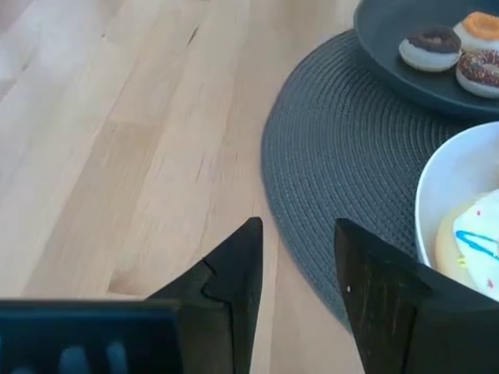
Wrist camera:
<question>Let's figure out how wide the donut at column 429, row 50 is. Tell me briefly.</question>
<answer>Just about 4.8 cm.</answer>
